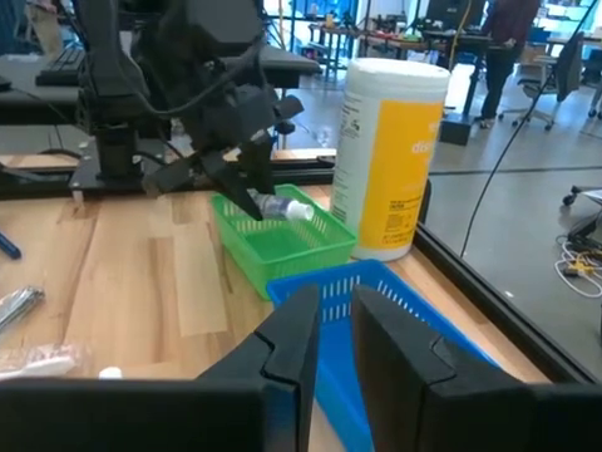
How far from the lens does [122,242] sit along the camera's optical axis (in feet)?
1.551

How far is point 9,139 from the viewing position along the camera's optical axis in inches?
32.18

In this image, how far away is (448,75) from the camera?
1.318 ft

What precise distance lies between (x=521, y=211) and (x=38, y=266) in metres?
2.816

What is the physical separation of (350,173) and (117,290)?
0.266 meters

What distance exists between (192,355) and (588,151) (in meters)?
4.828

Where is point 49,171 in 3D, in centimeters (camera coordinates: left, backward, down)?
(36.1, -58.4, -7.8)

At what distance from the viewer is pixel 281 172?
67.2cm

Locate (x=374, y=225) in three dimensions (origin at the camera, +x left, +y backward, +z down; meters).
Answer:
(-0.081, -0.452, -0.001)

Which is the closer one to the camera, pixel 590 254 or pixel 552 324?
pixel 552 324

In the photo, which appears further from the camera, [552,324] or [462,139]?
[462,139]

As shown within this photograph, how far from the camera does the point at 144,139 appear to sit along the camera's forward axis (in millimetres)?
633

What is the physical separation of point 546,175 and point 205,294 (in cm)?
362.3

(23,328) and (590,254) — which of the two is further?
(590,254)

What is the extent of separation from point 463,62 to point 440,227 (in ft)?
8.631

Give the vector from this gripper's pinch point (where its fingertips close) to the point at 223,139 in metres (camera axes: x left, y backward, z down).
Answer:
(0.082, -0.264, -0.097)

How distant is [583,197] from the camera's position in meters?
2.900

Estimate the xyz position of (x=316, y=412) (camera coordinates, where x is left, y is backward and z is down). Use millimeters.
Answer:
(-11, -292, 134)

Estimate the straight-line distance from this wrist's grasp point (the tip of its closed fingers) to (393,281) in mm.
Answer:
257

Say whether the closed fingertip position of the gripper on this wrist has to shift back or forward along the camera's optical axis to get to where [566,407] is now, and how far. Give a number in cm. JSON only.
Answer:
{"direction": "back", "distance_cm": 7.5}

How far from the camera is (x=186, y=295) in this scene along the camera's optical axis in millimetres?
397

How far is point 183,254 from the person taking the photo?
0.461 meters

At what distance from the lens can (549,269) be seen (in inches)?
80.43

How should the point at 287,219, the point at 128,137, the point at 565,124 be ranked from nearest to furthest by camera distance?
the point at 287,219 → the point at 128,137 → the point at 565,124

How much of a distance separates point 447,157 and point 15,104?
10.706 feet

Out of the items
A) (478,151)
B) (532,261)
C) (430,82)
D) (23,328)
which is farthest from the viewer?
(478,151)

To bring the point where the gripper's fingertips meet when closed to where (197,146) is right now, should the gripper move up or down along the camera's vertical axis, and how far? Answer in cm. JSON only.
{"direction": "up", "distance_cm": 9.5}
